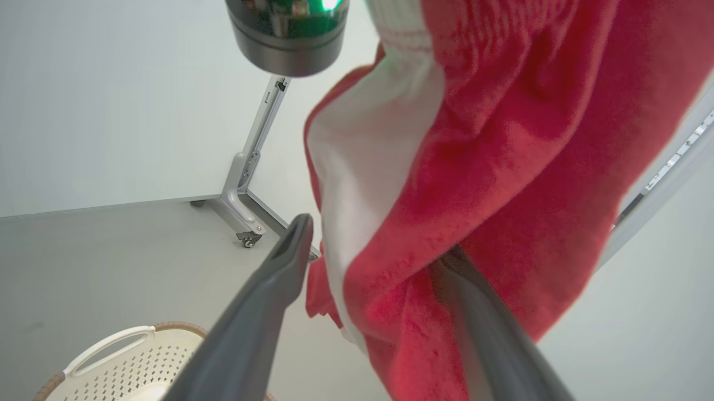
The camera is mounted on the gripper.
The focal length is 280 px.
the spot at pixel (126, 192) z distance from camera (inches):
26.1
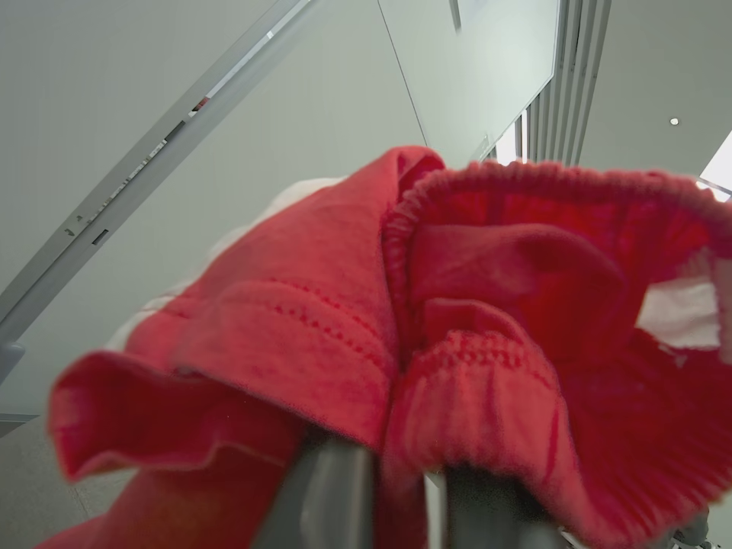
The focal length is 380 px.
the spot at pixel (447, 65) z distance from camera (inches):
43.4
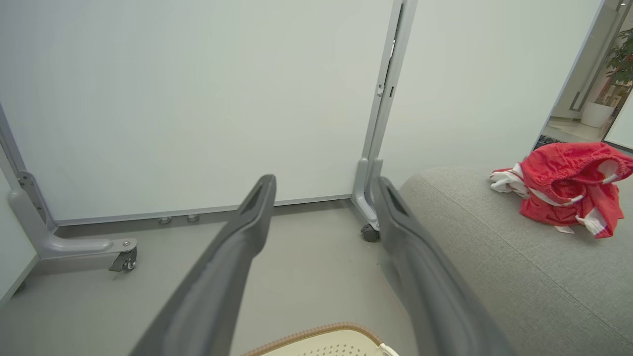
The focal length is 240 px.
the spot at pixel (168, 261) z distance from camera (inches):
26.2
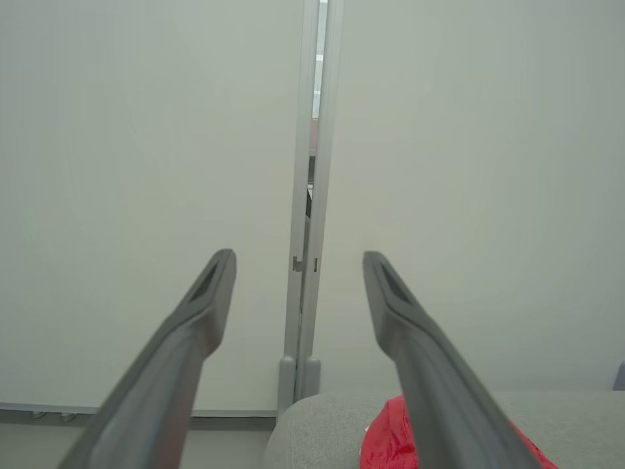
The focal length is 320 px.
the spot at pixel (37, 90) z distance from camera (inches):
24.3
